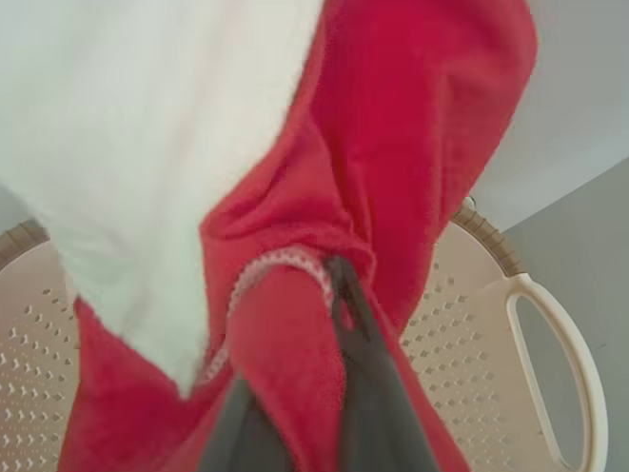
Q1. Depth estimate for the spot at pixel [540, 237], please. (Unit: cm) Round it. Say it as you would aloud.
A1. forty-eight centimetres

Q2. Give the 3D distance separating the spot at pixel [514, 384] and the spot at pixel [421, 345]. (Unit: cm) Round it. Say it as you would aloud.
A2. seven centimetres

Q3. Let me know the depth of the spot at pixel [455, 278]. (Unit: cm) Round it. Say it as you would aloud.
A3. twenty-eight centimetres

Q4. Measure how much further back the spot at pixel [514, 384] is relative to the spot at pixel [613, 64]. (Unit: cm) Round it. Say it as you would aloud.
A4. eight centimetres

